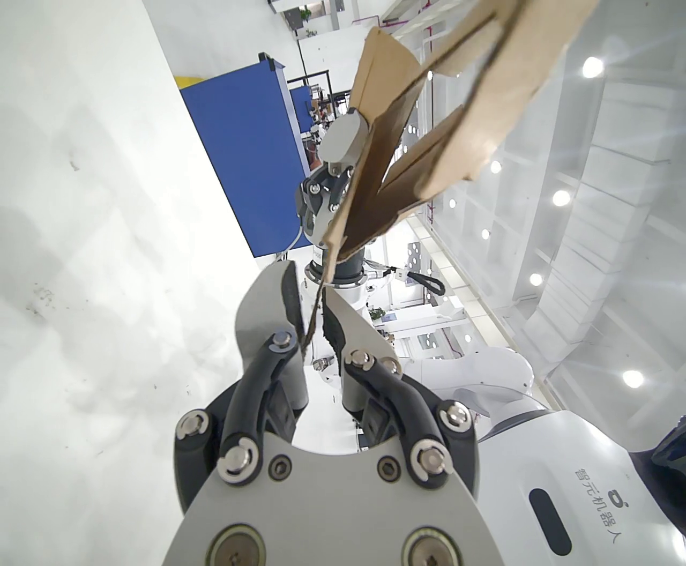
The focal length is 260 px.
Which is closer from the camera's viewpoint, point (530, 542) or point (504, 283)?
point (530, 542)

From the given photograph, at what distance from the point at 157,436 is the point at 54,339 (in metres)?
0.147

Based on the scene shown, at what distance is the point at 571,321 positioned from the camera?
13.214 ft

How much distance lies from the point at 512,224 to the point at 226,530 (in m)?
5.922

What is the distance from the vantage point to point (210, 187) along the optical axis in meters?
0.485

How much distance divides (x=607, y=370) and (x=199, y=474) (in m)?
5.555

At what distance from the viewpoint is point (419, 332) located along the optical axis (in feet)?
22.826

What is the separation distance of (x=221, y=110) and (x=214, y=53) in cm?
248.0

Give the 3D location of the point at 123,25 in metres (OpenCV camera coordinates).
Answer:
(-0.288, -0.361, 0.306)

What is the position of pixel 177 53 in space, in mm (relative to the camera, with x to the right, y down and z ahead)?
(-1139, -1713, 1719)

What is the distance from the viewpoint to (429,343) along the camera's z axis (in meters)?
7.042

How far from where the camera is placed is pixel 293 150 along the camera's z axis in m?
0.862

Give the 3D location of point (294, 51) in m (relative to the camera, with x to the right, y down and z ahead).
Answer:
(-0.890, -5.323, 5.463)

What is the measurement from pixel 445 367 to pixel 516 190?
5.380m

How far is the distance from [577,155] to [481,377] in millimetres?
5034

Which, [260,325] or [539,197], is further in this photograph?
[539,197]

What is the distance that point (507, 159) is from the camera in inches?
179.21

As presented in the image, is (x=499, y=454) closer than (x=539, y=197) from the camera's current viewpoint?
Yes

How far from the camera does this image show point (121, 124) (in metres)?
0.294

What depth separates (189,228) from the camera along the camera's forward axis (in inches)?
15.69

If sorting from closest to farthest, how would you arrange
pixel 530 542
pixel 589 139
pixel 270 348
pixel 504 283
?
pixel 270 348, pixel 530 542, pixel 589 139, pixel 504 283

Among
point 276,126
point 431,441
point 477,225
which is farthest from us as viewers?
point 477,225

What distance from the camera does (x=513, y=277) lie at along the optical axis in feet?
16.683
